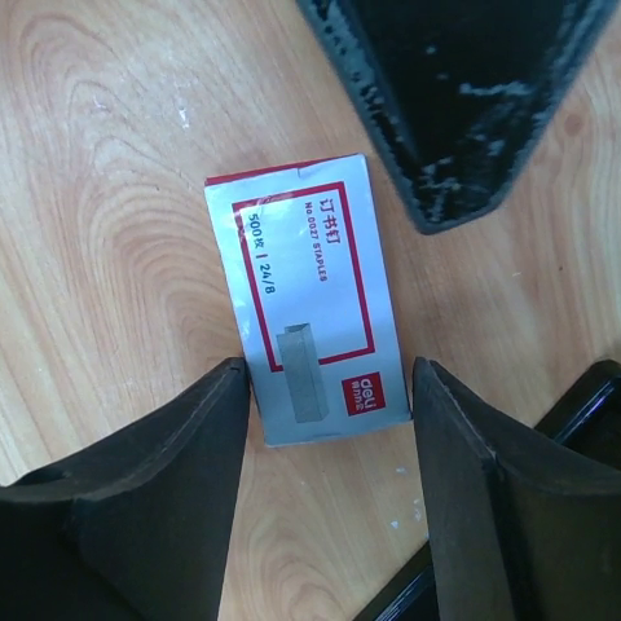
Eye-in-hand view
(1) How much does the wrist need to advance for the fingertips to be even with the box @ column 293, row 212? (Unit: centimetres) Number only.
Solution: 2.0
